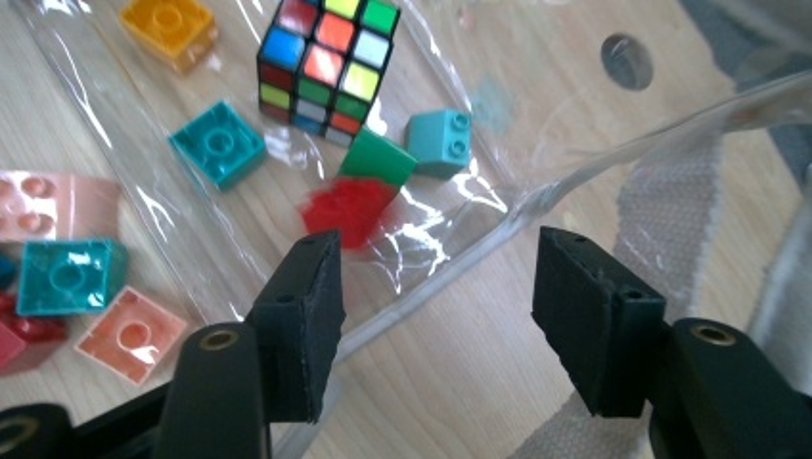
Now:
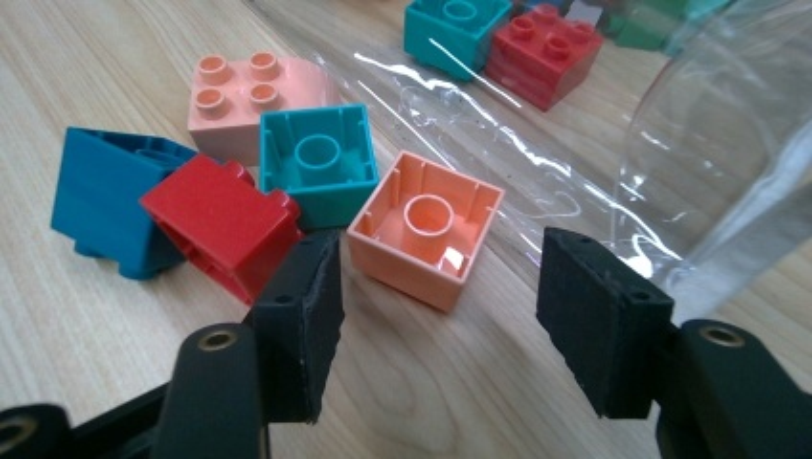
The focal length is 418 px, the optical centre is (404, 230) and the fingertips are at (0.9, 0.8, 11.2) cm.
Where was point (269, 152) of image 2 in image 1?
[28, 277]
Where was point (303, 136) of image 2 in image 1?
[58, 263]
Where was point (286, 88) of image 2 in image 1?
[53, 209]
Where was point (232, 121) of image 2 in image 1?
[4, 235]
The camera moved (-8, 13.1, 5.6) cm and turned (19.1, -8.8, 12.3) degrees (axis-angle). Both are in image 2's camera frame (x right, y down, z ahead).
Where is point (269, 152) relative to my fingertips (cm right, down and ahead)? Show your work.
In image 1: (28, 277)
Lens distortion: small
With the camera's turn undone = (28, 277) rotated by (-19.1, 8.8, -12.3) degrees = (126, 490)
Parallax in y = 490 - 152 = 338 px
Pixels from centre = 490 - 230 = 260 px
Depth = (focal length × move down - pixels from centre × move ahead) / parallax = (418 × 13.1 - 260 × 5.6) / 338 = (5475.8 - 1456) / 338 = 4019.8 / 338 = 11.9 cm
Right of the camera = (x - centre x) × depth / focal length = (269 - 404) × 11.9 / 418 = -3.8 cm
Down from the camera = (y - centre y) × depth / focal length = (152 - 230) × 11.9 / 418 = -2.2 cm
From the fingertips = (right, down, depth) - fingertips = (-3.8, -2.2, 11.9) - (0.9, 0.8, 11.2) = (-4.7, -3.0, 0.7) cm
Between the fingers? no
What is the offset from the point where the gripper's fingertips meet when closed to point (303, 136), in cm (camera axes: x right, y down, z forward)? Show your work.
In image 1: (58, 263)
Lens distortion: small
With the camera's turn undone = (58, 263) rotated by (-19.1, 8.8, -12.3) degrees = (153, 469)
Parallax in y = 469 - 136 = 333 px
Pixels from centre = 469 - 230 = 239 px
Depth = (focal length × move down - pixels from centre × move ahead) / parallax = (418 × 13.1 - 239 × 5.6) / 333 = (5475.8 - 1338.4) / 333 = 4137.4 / 333 = 12.4 cm
Right of the camera = (x - centre x) × depth / focal length = (303 - 404) × 12.4 / 418 = -3.0 cm
Down from the camera = (y - centre y) × depth / focal length = (136 - 230) × 12.4 / 418 = -2.8 cm
From the fingertips = (right, down, depth) - fingertips = (-3.0, -2.8, 12.4) - (0.9, 0.8, 11.2) = (-3.9, -3.6, 1.2) cm
Between the fingers? no
